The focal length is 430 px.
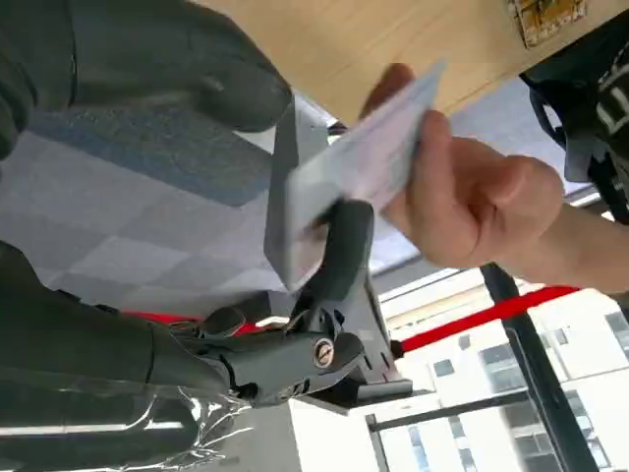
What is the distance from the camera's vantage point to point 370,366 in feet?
3.587

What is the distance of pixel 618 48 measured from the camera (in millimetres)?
707

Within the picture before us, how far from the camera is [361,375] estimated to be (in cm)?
103.5

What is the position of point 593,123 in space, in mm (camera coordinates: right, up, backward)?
(485, 197, -769)

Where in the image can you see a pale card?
(352, 167)

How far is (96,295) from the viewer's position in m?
2.751

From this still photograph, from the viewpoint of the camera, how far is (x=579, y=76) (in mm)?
763

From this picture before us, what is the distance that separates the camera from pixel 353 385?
100.0cm

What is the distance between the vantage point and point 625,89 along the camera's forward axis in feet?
2.303

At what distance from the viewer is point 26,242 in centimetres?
196.1
